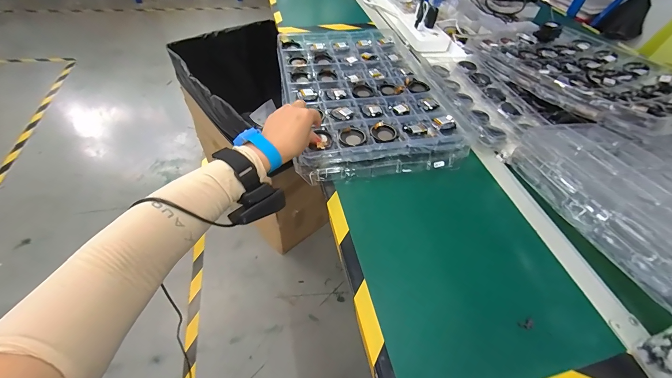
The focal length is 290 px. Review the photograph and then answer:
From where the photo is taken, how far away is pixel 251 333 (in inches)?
39.60

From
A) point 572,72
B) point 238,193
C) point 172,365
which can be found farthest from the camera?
point 172,365

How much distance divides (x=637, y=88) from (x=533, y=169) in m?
0.355

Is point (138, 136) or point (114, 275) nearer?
point (114, 275)

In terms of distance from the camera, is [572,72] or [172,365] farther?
[172,365]

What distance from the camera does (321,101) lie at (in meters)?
0.567

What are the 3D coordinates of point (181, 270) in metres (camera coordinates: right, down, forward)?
(-0.593, 0.313, 1.126)

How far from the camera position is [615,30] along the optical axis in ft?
5.150

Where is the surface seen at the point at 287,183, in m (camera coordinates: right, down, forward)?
(-0.154, -0.017, 0.939)

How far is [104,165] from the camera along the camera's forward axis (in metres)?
1.582

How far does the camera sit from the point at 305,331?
3.425ft

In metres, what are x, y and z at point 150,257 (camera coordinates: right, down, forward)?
(-0.170, 0.063, 0.268)

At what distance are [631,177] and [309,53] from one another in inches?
24.54

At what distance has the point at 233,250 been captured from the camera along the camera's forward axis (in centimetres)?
122.9

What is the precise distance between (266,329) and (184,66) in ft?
2.992

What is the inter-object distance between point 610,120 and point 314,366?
1.017 meters

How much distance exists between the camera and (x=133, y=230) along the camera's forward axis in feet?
0.879

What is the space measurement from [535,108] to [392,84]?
0.298 metres

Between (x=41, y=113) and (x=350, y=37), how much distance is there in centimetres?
197.2

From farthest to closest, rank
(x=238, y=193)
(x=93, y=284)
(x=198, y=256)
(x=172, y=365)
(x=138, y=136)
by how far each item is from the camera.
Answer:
(x=138, y=136) > (x=198, y=256) > (x=172, y=365) > (x=238, y=193) > (x=93, y=284)

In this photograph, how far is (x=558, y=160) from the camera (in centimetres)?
43.2

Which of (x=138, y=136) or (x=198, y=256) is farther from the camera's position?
(x=138, y=136)

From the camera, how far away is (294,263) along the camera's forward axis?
116.3cm
